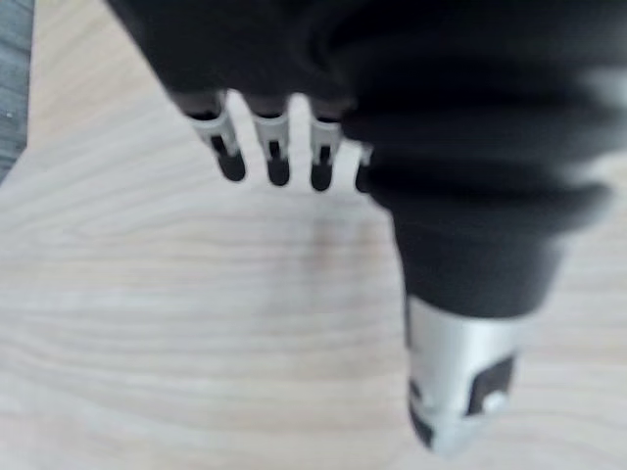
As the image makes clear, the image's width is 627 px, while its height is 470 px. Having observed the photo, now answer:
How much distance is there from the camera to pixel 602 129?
0.148ft

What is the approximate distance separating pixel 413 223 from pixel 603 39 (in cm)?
4.0

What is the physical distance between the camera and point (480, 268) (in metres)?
0.06

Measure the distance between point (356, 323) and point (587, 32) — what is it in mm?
175

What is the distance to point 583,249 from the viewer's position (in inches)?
6.60

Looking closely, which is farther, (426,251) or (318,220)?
(318,220)

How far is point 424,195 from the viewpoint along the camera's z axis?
0.198ft

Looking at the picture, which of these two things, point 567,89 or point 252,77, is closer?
point 567,89

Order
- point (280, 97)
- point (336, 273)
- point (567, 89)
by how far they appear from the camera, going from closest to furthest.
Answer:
1. point (567, 89)
2. point (280, 97)
3. point (336, 273)

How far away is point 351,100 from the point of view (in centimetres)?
6.5

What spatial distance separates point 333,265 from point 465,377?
0.451 ft

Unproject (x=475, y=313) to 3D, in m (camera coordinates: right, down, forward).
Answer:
(0.034, 0.016, 0.066)

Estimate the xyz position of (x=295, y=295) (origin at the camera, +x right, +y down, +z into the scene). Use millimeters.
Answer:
(-19, 39, 215)

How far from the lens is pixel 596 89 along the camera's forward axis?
0.143ft

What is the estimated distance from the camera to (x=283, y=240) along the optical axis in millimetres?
229

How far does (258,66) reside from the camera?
0.07 meters

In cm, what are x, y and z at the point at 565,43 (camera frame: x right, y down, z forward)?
(3.2, -2.5, 3.8)

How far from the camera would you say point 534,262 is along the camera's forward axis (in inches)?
2.43

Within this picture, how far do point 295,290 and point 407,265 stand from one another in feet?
0.48

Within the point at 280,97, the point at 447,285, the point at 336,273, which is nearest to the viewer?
the point at 447,285

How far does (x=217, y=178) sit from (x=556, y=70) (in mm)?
265

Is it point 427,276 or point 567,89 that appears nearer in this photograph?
point 567,89

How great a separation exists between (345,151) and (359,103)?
167 millimetres
